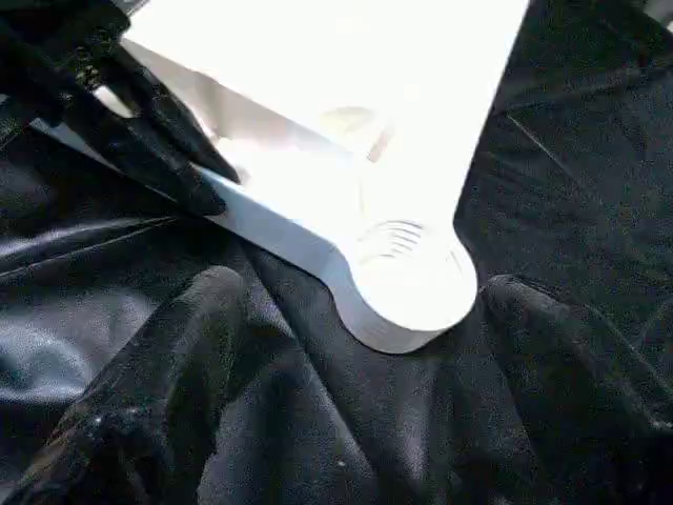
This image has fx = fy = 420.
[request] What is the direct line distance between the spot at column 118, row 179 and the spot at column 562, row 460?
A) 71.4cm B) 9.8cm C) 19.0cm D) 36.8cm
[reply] C)
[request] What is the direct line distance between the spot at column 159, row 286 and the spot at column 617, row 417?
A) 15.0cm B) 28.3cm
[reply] A)
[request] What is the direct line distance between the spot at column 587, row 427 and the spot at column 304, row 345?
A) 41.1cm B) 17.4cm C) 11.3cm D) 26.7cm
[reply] C)
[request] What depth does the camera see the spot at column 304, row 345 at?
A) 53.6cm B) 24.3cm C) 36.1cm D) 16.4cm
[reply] D)
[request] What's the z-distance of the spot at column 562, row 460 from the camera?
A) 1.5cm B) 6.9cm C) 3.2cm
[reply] B)
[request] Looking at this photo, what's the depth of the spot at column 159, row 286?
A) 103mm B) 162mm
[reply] B)
